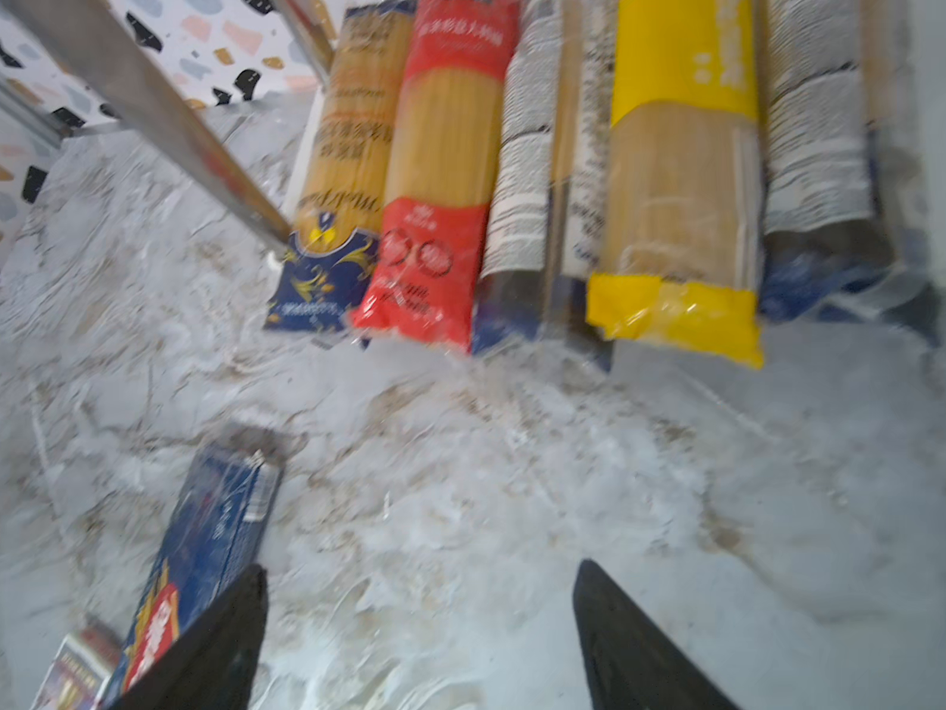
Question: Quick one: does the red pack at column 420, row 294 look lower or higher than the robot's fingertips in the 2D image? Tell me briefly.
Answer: In the 2D image, the red pack at column 420, row 294 appears higher than the robot's fingertips.

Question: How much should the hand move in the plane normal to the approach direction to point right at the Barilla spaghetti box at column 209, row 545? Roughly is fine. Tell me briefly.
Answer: Move 149 mm left and 156 mm down.

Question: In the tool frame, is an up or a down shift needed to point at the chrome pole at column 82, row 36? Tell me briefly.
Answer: Shift up.

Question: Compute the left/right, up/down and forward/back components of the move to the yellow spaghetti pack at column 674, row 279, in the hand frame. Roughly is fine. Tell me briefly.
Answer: About 119 mm right, 33 mm up and 117 mm forward.

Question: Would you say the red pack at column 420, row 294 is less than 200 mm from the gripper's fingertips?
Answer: yes

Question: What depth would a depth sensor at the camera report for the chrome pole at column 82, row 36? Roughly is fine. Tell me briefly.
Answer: Estimated at 174 mm.

